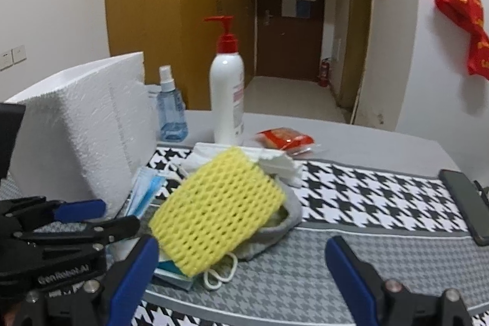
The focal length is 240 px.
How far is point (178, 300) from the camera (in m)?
0.172
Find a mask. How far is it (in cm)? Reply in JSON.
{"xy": [145, 193], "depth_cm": 20.0}
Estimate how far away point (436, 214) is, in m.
0.237
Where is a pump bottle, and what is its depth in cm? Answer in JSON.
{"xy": [228, 86], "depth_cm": 28.6}
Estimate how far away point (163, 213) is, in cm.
18.6
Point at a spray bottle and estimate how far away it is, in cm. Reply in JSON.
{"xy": [170, 108], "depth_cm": 35.6}
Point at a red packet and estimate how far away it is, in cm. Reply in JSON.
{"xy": [285, 137], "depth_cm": 34.2}
